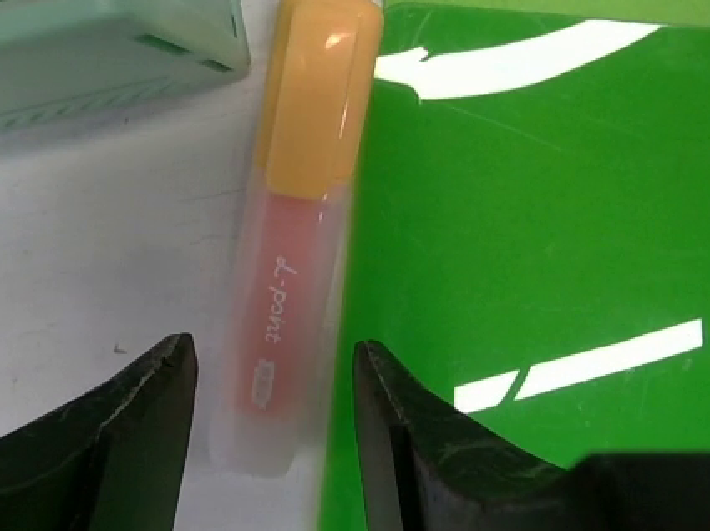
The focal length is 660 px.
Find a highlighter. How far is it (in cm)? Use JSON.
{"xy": [328, 35], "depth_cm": 13.8}
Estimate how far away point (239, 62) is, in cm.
14.2
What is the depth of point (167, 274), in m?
0.170
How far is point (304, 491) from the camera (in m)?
0.180
